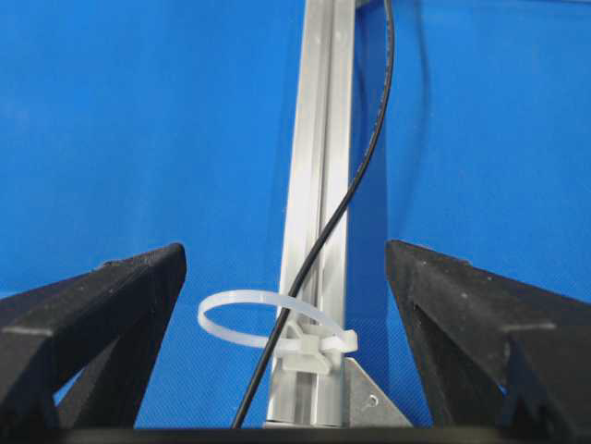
- the surface at x=167, y=165 depth (from camera): 32.7 centimeters
- distant one of the surface at x=325, y=78, the surface at x=426, y=64: the surface at x=426, y=64
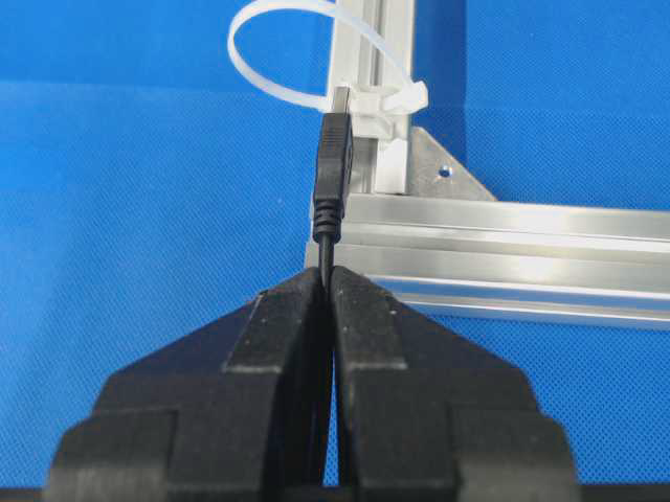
- the surface at x=424, y=434 depth (from camera): 7.1 centimeters
- distant one of the surface at x=533, y=28, the surface at x=303, y=298: the surface at x=533, y=28
